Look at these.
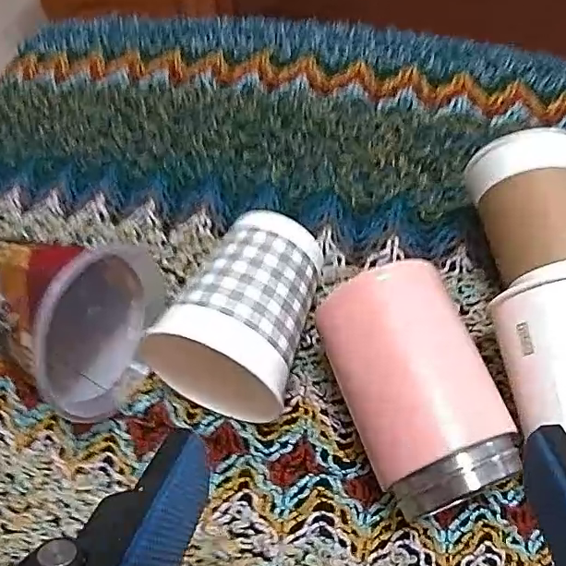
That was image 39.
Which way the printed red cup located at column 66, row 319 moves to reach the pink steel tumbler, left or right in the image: right.
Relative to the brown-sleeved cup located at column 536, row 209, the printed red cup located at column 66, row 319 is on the left in the image.
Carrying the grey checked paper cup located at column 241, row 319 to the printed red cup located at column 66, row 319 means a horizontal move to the left in the frame.
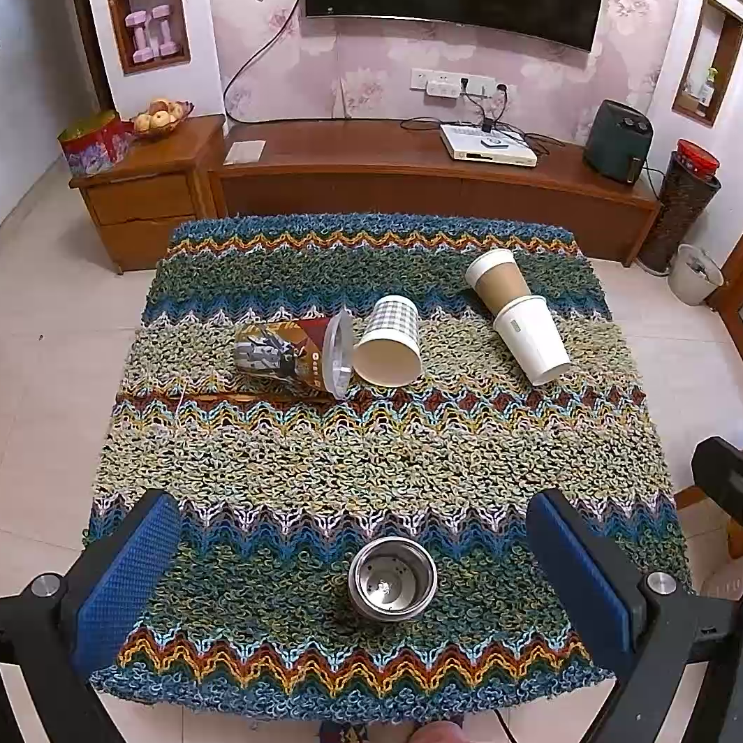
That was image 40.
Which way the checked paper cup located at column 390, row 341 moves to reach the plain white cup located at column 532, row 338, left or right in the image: right.
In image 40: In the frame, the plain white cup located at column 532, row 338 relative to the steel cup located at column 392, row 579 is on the right.
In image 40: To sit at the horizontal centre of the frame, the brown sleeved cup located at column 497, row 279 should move left.
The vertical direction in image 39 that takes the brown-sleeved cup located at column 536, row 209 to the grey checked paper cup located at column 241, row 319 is down.
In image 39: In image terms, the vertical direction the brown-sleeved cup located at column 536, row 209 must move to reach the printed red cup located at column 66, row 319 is down.
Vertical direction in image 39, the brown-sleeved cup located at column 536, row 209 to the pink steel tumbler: down.
